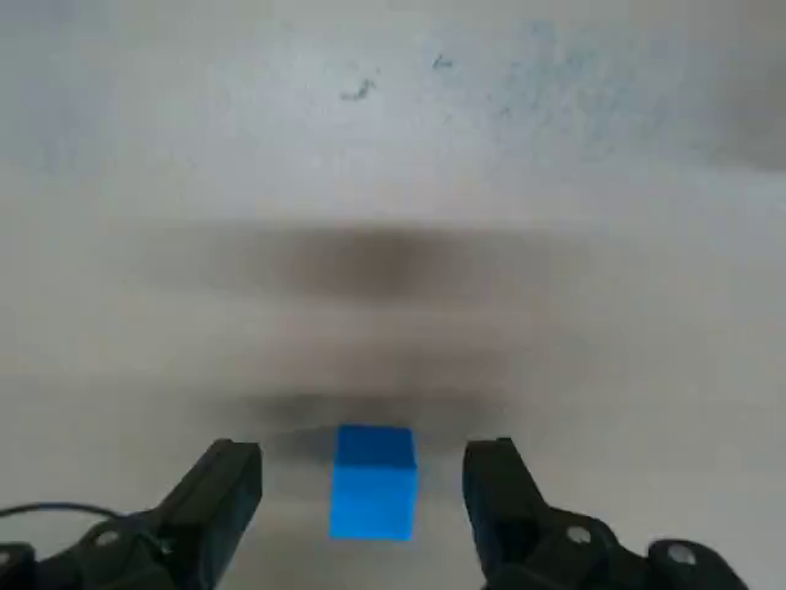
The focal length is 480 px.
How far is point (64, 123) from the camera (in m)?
0.19
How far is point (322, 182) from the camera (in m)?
0.20
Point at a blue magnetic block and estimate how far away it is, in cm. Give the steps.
Position in the image: (372, 479)
Edges: (370, 539), (377, 427)
Size in the image = √((377 − 370)² + (539 − 427)²) = 112 px
Physical size ≈ 4.8 cm
Depth = focal length × physical size ÷ size in the image = 480 × 4.8 ÷ 112 = 20.6 cm
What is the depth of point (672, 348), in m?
0.23
